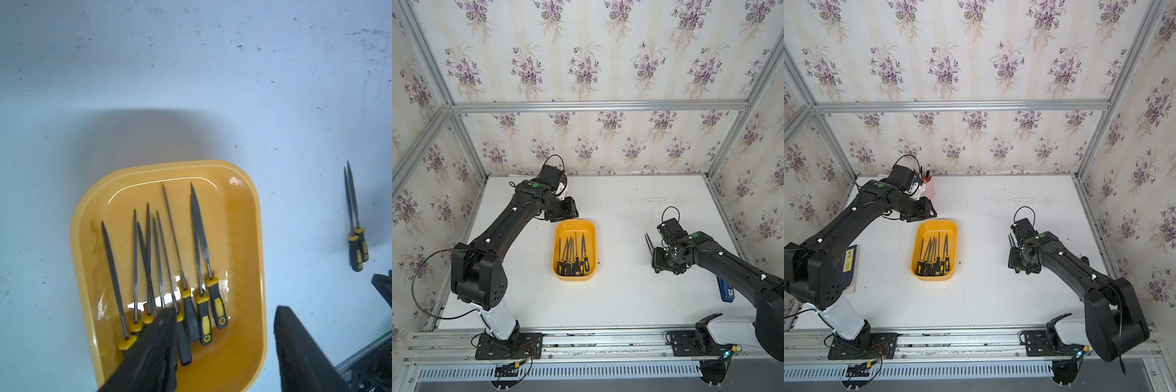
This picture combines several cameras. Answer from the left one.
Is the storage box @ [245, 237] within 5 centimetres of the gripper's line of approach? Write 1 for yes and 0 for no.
0
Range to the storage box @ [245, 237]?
about 25.3 centimetres
